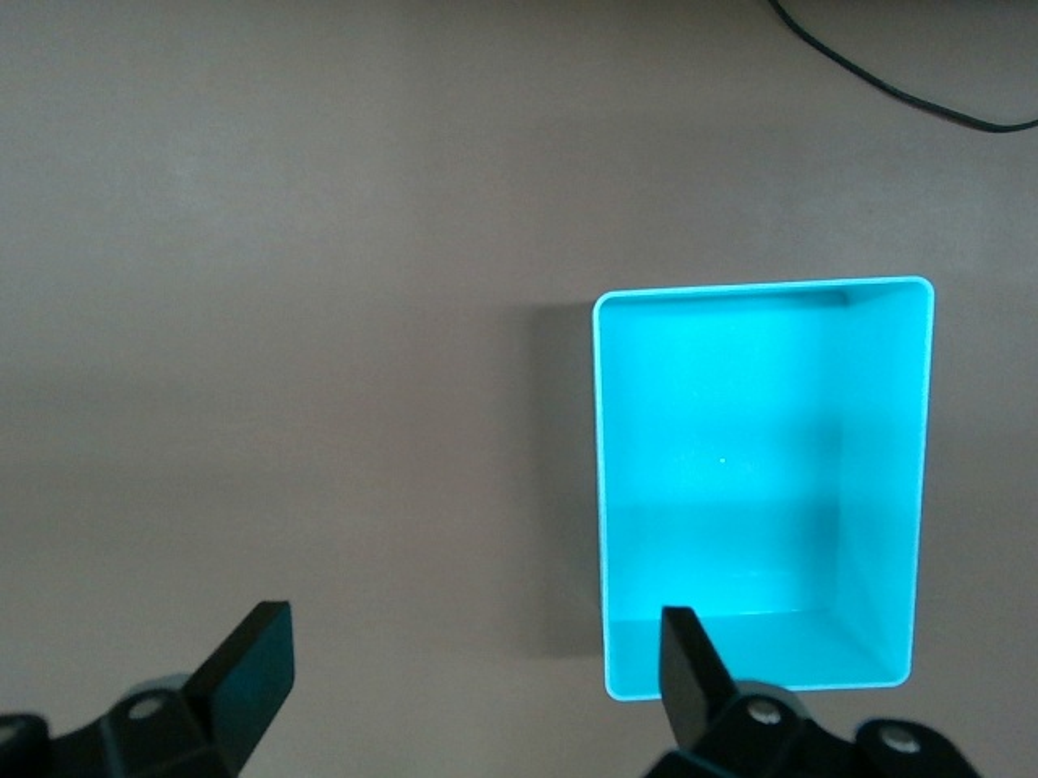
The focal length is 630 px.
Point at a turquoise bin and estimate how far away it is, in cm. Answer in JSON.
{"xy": [763, 406], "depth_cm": 54.3}
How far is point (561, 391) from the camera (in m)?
0.541
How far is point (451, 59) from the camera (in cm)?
50.1
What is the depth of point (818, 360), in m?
0.537
